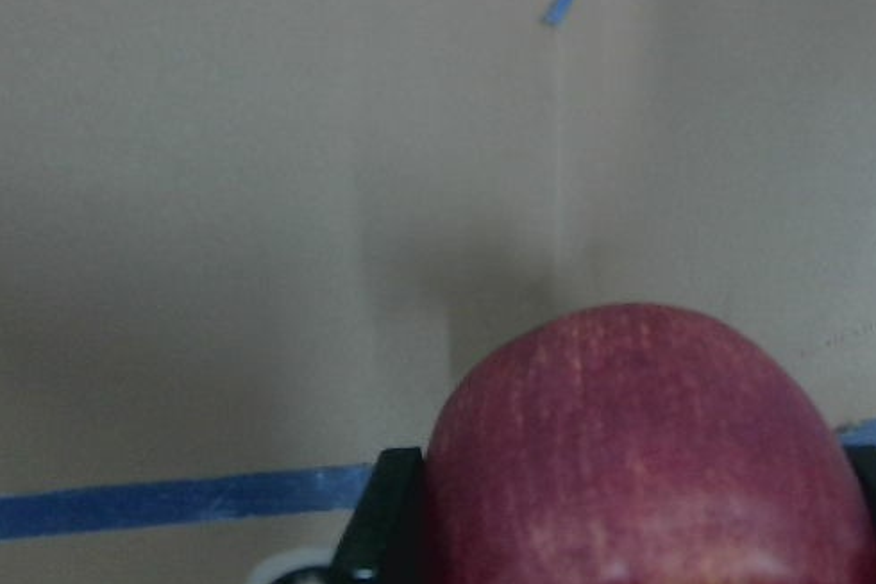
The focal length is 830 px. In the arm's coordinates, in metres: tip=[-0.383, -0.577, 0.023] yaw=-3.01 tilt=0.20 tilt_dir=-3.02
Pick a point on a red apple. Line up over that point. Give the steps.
Red apple: pixel (626, 458)
Spot straight below the gripper: (593, 420)
Offset right in the picture ≈ -0.010 m (measured parallel to the ground, though from here the point appears right of the landing spot)
Offset up in the picture ≈ 0.023 m (measured parallel to the ground, though from here the point appears below the landing spot)
Picture right, in the arm's axes = (cos(yaw), sin(yaw)) = (cos(-3.01), sin(-3.01)) = (-0.991, -0.131)
Picture up, in the arm's axes = (-sin(yaw), cos(yaw)) = (0.131, -0.991)
Move = offset right × picture right + offset up × picture up = -0.010 × (-0.991, -0.131) + 0.023 × (0.131, -0.991) = (0.013, -0.021) m
New position = tip + move = (-0.383, -0.577) + (0.013, -0.021) = (-0.370, -0.598) m
Distance to move = √(0.013² + (-0.021)²) = 0.025 m
Lined up to begin with (within 0.02 m)? 0.025 ≥ 0.02, so no
